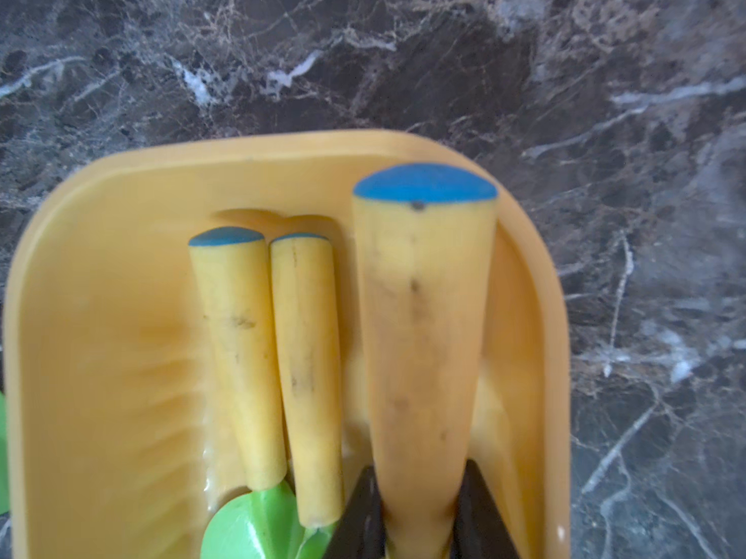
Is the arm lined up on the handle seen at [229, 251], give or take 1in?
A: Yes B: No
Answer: B: No
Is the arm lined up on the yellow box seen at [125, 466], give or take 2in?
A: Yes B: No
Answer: B: No
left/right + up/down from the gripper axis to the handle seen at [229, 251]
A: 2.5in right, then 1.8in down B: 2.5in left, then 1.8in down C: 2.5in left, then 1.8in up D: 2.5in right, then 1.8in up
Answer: C: 2.5in left, then 1.8in up
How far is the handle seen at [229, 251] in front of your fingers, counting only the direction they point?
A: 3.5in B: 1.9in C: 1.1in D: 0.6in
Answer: B: 1.9in
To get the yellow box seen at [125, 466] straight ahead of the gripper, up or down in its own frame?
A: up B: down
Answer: B: down
